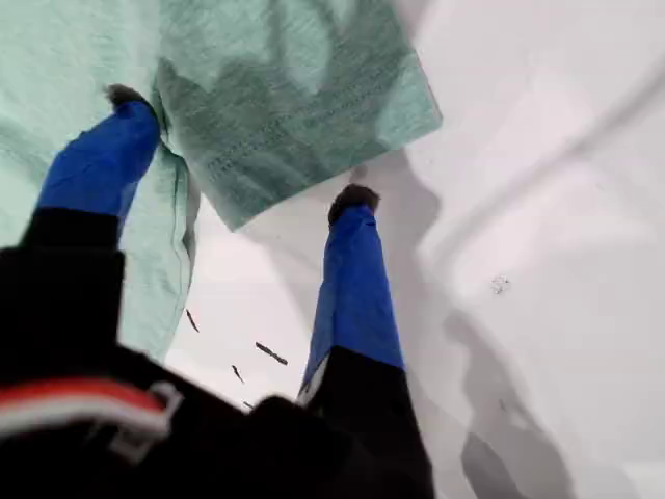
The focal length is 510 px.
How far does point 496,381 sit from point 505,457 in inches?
1.46

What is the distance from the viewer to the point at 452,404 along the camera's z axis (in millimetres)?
215

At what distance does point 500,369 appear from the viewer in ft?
0.652

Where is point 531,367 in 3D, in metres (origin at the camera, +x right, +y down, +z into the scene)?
(0.076, 0.044, 0.192)

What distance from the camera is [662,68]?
0.442 feet

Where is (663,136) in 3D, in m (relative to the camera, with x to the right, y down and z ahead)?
(0.092, -0.031, 0.142)

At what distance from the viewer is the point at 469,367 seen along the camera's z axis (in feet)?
0.670

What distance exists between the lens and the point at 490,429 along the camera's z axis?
0.211 meters

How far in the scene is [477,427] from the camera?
0.699 ft

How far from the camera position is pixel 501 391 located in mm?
202

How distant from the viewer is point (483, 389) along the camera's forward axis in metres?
0.205

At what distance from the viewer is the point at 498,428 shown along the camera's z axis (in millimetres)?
209

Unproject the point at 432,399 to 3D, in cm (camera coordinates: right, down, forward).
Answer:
(4.4, 6.4, 21.8)
